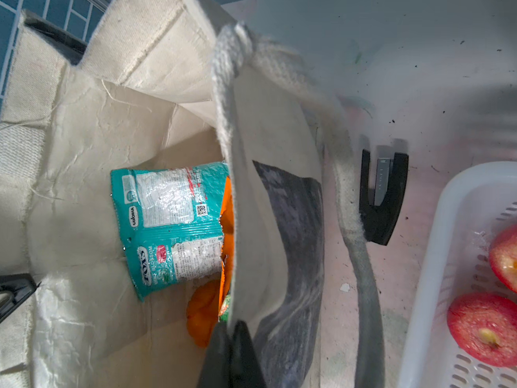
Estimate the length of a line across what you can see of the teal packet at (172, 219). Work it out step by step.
Real span: about 11.8 cm
Edge pixels: (169, 169), (177, 282)
Apparent span = sqrt((177 - 169)^2 + (282 - 169)^2) = 113 px
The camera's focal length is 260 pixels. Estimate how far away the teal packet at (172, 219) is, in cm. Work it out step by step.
Distance from the camera = focal length * real span / apparent span = 260 * 11.8 / 113 = 27.2 cm
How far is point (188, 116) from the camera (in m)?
0.297
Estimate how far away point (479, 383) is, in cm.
25.5
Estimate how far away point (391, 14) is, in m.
0.351
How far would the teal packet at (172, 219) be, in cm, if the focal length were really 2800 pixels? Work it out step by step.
Distance from the camera = focal length * real span / apparent span = 2800 * 11.8 / 113 = 292.4 cm
